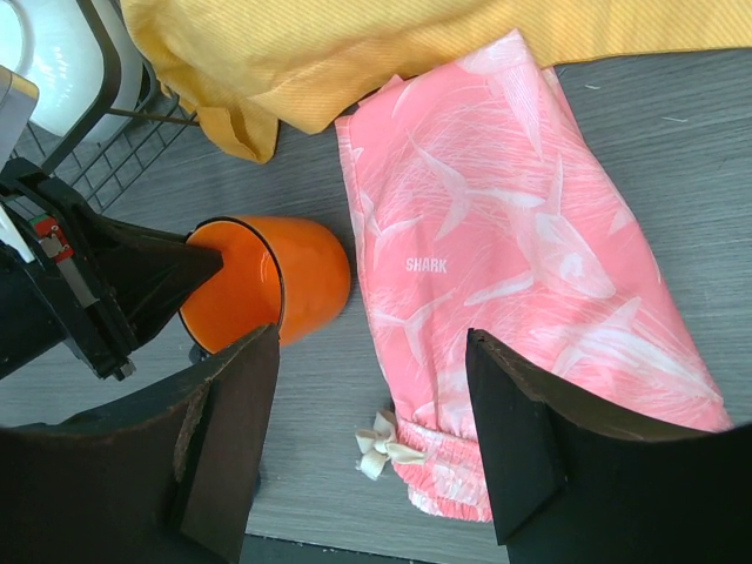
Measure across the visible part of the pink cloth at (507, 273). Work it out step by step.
Actual size ~ 16.0 cm
Edge pixels: (372, 328), (636, 223)
Apparent size = sqrt((636 - 372)**2 + (328 - 223)**2) = 284 px
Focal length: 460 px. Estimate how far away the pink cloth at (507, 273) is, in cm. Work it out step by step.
Distance from the camera = focal length * actual size / apparent size = 460 * 16.0 / 284 = 25.9 cm
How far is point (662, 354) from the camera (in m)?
0.234
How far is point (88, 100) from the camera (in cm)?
32.5
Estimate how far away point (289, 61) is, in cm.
25.8
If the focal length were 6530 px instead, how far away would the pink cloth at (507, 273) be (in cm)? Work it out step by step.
Distance from the camera = focal length * actual size / apparent size = 6530 * 16.0 / 284 = 367.9 cm
